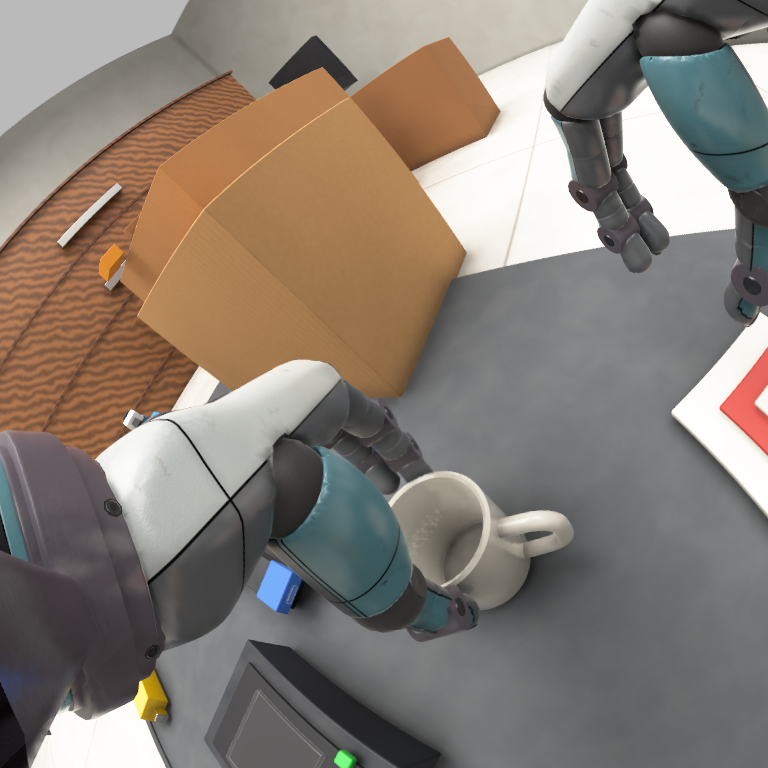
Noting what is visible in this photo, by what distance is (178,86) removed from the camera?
253.3cm

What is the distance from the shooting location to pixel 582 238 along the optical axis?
39.3cm

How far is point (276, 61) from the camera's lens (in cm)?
258.1

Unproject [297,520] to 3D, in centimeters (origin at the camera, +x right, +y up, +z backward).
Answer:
(-2.3, -3.6, -9.0)

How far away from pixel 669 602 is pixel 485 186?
2.477 ft

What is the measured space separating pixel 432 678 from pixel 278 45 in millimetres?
4367

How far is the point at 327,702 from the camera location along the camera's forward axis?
7.65 inches

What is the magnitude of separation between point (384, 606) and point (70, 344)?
55.79 inches

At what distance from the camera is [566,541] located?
0.587 feet

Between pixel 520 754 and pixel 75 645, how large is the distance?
10.49 inches

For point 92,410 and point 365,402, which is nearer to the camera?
point 365,402

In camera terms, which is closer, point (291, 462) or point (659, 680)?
point (291, 462)

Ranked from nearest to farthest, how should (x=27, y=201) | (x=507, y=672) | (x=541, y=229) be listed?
1. (x=507, y=672)
2. (x=541, y=229)
3. (x=27, y=201)

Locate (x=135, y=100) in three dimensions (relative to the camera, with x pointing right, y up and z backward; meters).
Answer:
(-2.503, 2.855, -2.237)

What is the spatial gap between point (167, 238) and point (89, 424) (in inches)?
32.41

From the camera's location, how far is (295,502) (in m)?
0.089

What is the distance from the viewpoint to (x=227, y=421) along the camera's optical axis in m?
0.086

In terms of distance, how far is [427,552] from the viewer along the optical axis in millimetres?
240

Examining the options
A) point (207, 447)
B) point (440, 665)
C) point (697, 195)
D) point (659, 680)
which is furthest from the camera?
point (697, 195)

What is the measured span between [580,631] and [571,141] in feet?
0.909

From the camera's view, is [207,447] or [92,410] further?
[92,410]

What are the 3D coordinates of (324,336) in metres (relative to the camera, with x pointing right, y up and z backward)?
(-0.061, 0.049, -0.369)

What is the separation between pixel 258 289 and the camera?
0.338 metres
